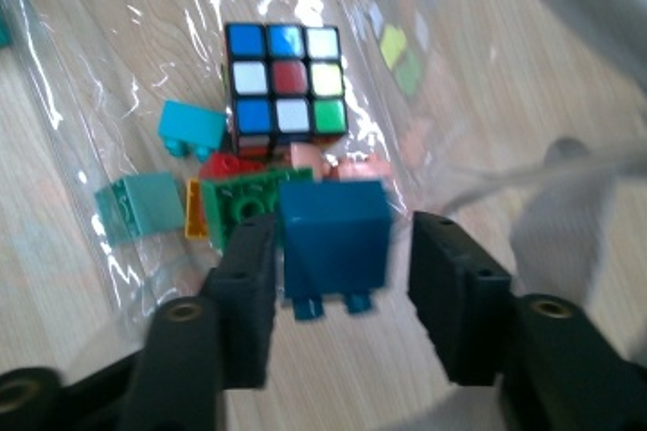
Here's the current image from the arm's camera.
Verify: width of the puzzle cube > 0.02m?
Yes

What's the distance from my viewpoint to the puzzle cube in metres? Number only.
0.186

